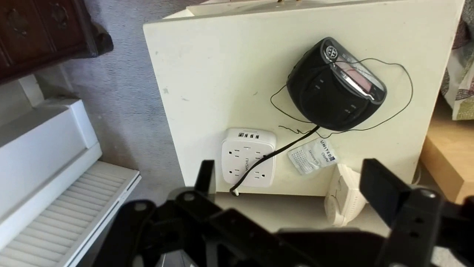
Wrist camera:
**From where this photo was taken, how far away is the white outlet box located at x=239, y=147?**
483 millimetres.

**Let's figure out how wide the small packet located at x=314, y=157 is.**
It's about 78 millimetres across.

**What's the camera's distance to the small packet located at x=314, y=157?**
That's 511 millimetres.

**Not the pixel distance, the real one: how far is the white outlet box located at x=239, y=147 from the small packet located at x=314, y=157?**
146 millimetres

